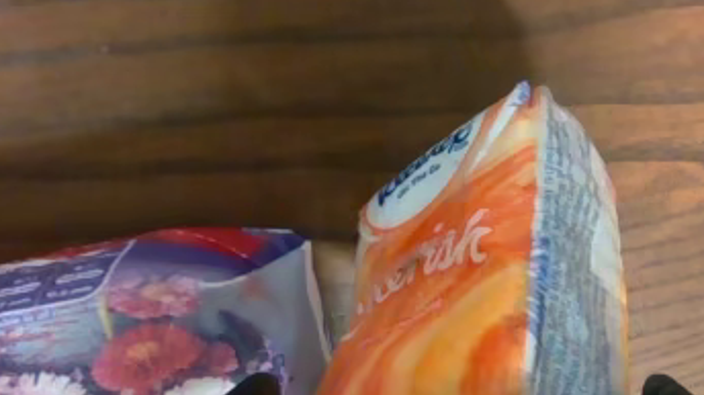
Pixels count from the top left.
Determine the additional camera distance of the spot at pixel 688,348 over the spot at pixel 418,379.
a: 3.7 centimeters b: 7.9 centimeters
b: 7.9 centimeters
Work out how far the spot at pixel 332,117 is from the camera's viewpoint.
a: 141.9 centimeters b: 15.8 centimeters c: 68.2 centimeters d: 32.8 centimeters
b: 15.8 centimeters
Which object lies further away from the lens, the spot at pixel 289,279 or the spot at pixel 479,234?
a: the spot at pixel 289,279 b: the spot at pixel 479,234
a: the spot at pixel 289,279
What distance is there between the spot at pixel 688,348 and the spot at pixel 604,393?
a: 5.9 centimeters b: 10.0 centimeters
b: 10.0 centimeters
